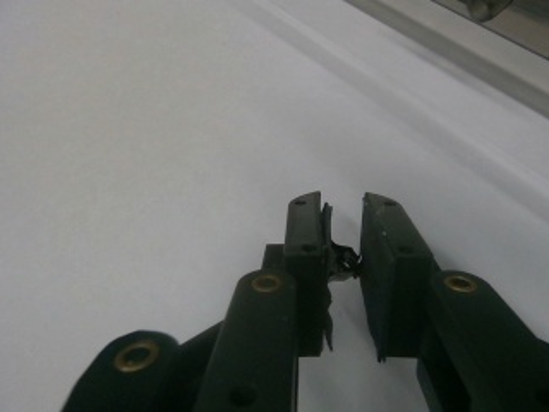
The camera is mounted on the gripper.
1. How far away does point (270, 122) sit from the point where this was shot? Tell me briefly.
Point (270, 122) is at a depth of 0.162 m.
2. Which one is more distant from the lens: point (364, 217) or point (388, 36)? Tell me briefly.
Out of point (364, 217) and point (388, 36), the one further from the camera is point (388, 36).
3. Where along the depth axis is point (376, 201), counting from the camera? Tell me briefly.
The distance between the lens and point (376, 201) is 0.096 m.
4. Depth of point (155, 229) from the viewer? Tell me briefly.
Point (155, 229) appears at a camera distance of 0.148 m.
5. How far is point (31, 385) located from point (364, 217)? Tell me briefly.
Straight-line distance, point (31, 385) to point (364, 217): 0.123 m.
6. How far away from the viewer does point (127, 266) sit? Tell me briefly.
Seen from the camera, point (127, 266) lies at a depth of 0.143 m.
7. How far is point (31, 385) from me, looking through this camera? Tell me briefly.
The range from the camera to point (31, 385) is 0.130 m.
